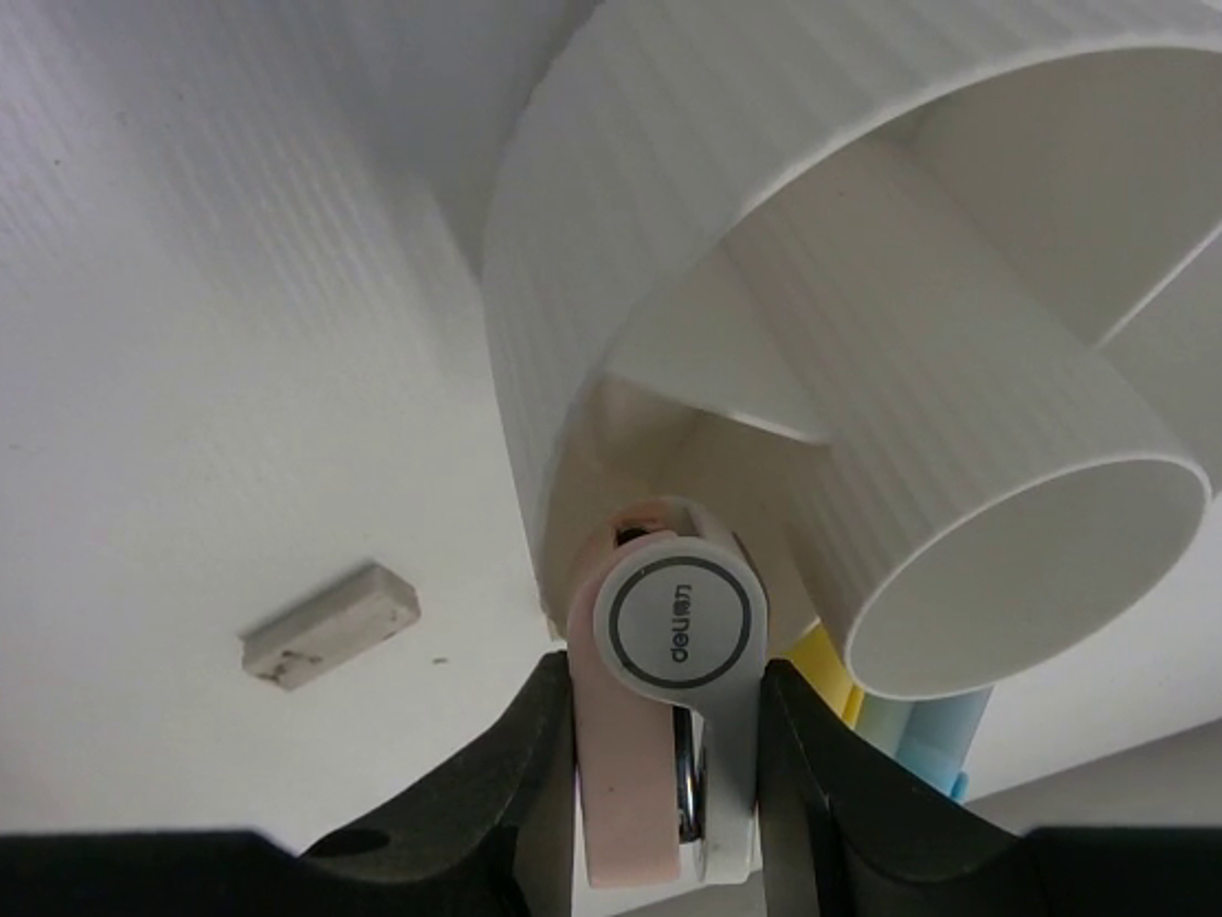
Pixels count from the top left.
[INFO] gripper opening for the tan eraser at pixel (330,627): 2.4 centimeters
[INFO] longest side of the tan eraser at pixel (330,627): 5.8 centimeters
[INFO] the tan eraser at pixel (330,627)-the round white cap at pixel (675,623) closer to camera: the round white cap
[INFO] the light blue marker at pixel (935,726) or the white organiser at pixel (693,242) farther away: the light blue marker
